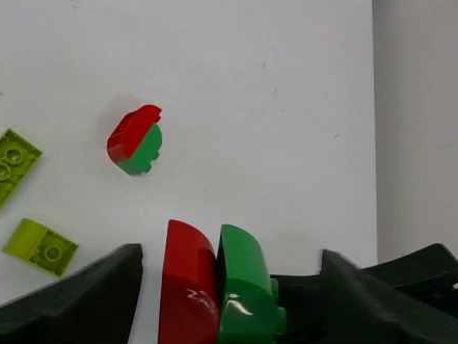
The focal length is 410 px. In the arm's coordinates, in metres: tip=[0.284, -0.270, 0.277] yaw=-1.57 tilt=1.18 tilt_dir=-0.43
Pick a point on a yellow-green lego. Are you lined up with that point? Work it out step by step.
Yellow-green lego: pixel (41, 246)
Going straight down, the gripper lands at: (228, 257)
Error right in the picture ≈ 0.015 m, after correcting for the viewing angle (in raw pixels, the point is left of the landing spot)
Error up in the picture ≈ 0.009 m
Picture right, in the arm's axes = (cos(yaw), sin(yaw)) = (cos(-1.57), sin(-1.57)) = (0.001, -1.000)
Picture up, in the arm's axes = (-sin(yaw), cos(yaw)) = (1.000, 0.001)
Move = error right × picture right + error up × picture up = 0.015 × (0.001, -1.000) + 0.009 × (1.000, 0.001) = (0.009, -0.015) m
Target = tip + move = (0.284, -0.270) + (0.009, -0.015) = (0.293, -0.285) m
Distance to move = √(0.009² + (-0.015)²) = 0.017 m
Lined up (within 0.02 m)? 0.017 < 0.02, so yes
